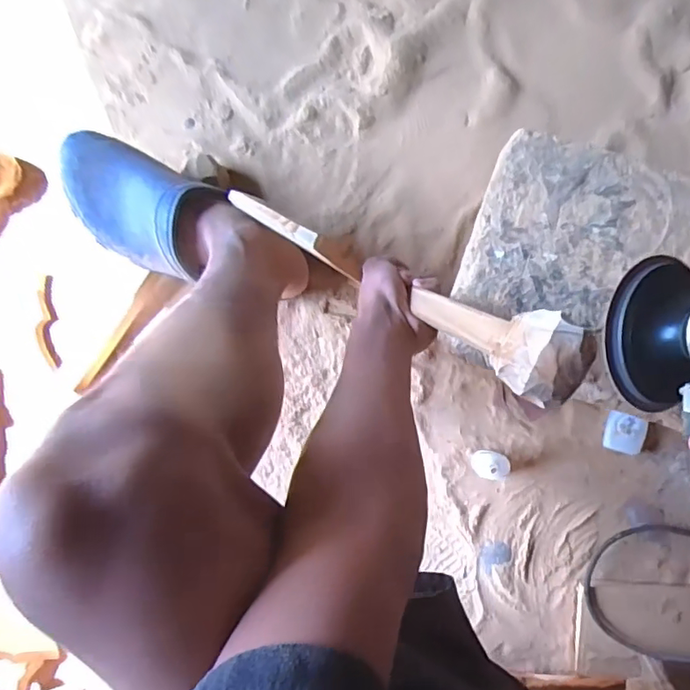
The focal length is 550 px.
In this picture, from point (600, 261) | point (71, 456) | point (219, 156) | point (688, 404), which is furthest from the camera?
point (219, 156)

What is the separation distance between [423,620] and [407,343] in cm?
23.2

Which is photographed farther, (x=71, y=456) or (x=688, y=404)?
(x=688, y=404)

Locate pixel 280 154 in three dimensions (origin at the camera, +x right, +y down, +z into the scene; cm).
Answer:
(-6.7, -21.7, 71.3)

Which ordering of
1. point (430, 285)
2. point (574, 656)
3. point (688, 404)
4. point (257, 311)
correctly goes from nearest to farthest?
point (688, 404), point (257, 311), point (430, 285), point (574, 656)

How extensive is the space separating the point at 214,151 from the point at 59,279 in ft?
0.833

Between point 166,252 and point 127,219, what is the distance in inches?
2.17

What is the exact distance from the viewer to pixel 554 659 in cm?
59.2

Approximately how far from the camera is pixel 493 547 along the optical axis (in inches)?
24.19

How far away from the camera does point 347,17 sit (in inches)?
27.95

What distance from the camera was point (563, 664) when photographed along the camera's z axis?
0.586 metres

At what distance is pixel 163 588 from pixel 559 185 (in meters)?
0.442

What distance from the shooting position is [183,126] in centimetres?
73.2

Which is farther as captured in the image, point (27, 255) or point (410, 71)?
point (27, 255)

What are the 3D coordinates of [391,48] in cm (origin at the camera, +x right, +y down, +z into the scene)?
(6.1, -32.6, 68.3)

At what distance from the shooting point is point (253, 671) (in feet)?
0.671

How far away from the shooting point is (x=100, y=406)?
0.287m

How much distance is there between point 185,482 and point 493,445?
18.19 inches

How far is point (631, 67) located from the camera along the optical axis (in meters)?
0.625

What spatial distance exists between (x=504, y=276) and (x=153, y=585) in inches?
15.03

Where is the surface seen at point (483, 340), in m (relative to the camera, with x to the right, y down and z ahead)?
(0.101, -0.001, 0.388)

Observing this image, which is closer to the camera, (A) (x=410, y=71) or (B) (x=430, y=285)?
(B) (x=430, y=285)

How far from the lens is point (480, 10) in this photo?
0.672 metres
